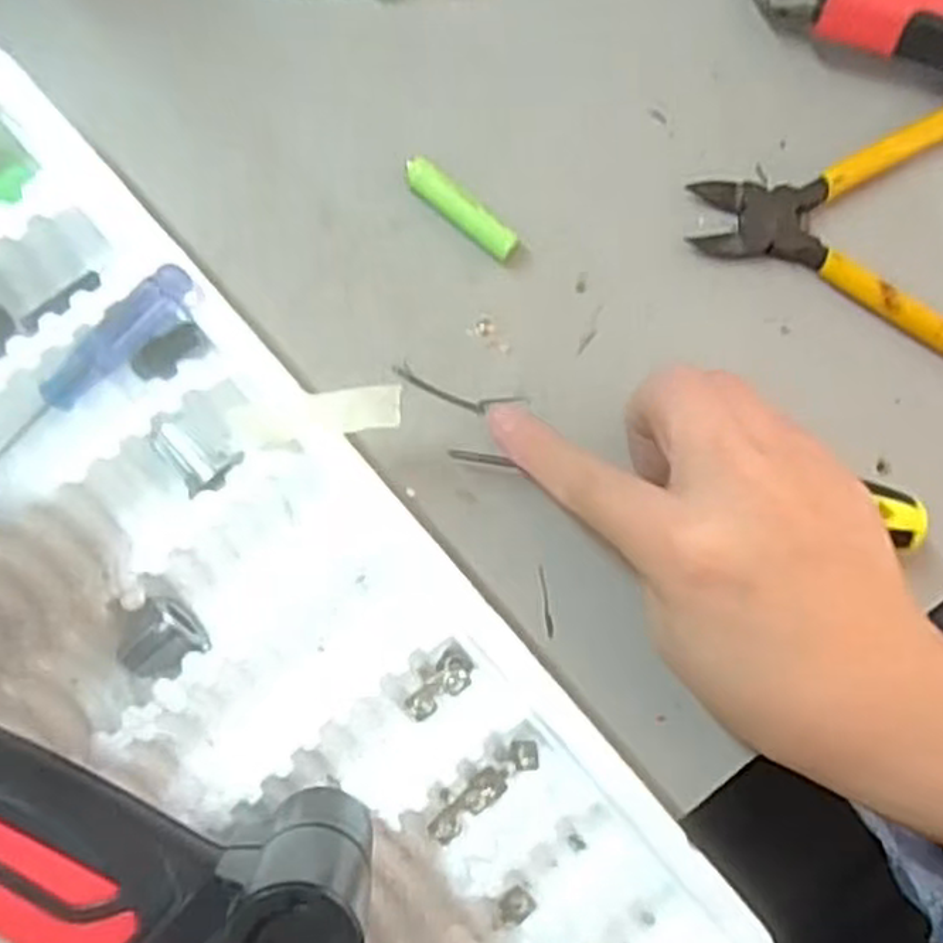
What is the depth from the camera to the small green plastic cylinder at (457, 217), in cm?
31.9
